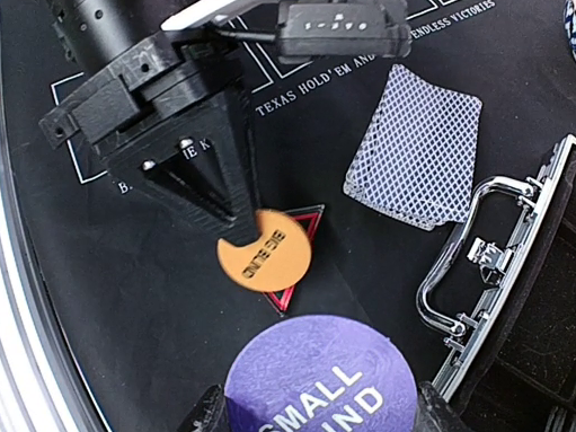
When you look at this photo, can you tell me which of the two, the spot at pixel (237, 296) or the spot at pixel (371, 350), is positioned farther away from the camera that took it? spot at pixel (237, 296)
How far back from the lens is the spot at pixel (554, 289) in cm? 20.3
Out of the spot at pixel (88, 114) and the spot at pixel (408, 335), which is closer in? spot at pixel (88, 114)
Distance of the spot at pixel (446, 247) from the lens in cm? 21.3
In this photo, does the spot at pixel (176, 193) lie less than 9 centimeters from the point the shot was taken from? True or false? false
Could you work out the distance between the spot at pixel (237, 296) and the spot at pixel (176, 193) in cm? 7.7
Not the pixel distance, the real one: how far is the spot at pixel (554, 289) from the spot at pixel (371, 350) in cm? 19.4
